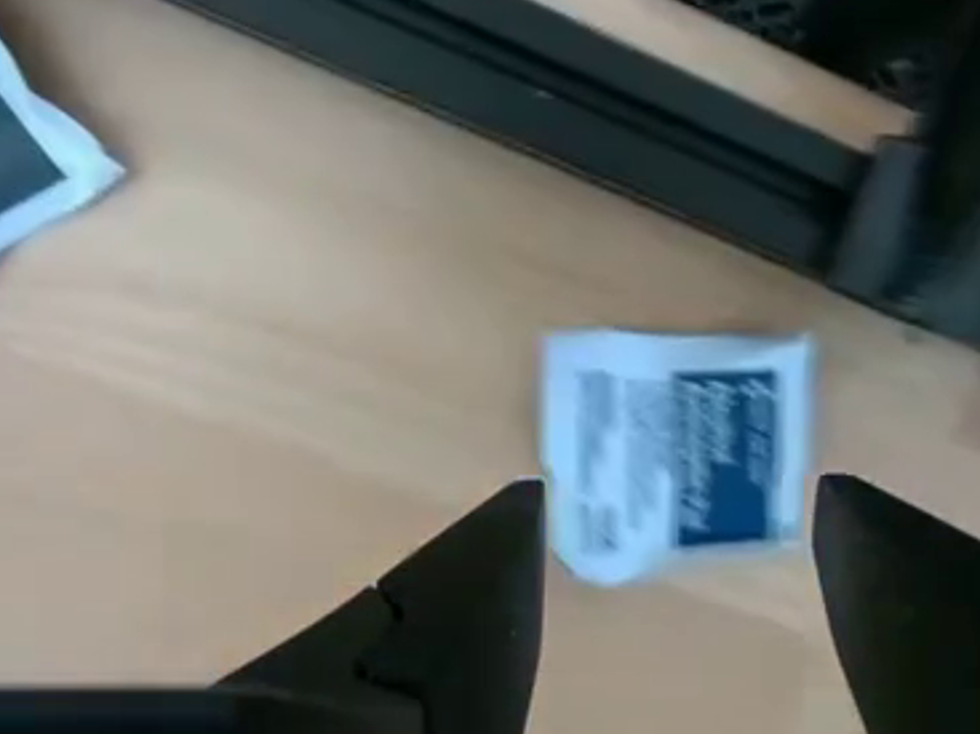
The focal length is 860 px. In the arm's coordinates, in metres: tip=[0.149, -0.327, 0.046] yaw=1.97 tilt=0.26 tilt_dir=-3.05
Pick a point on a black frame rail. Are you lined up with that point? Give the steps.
Black frame rail: at (540, 76)
Spot straight below the gripper: (633, 439)
Gap right in the image ≈ -0.016 m
Gap up in the image ≈ 0.061 m
Image right, in the arm's axes = (cos(yaw), sin(yaw)) = (cos(1.97), sin(1.97)) = (-0.389, 0.921)
Image up, in the arm's axes = (-sin(yaw), cos(yaw)) = (-0.921, -0.389)
Move = gap right × image right + gap up × image up = -0.016 × (-0.389, 0.921) + 0.061 × (-0.921, -0.389) = (-0.050, -0.038) m
Target = tip + move = (0.149, -0.327) + (-0.050, -0.038) = (0.099, -0.365) m
Distance to move = √((-0.050)² + (-0.038)²) = 0.063 m
Lined up (within 0.02 m)? 0.063 ≥ 0.02, so no
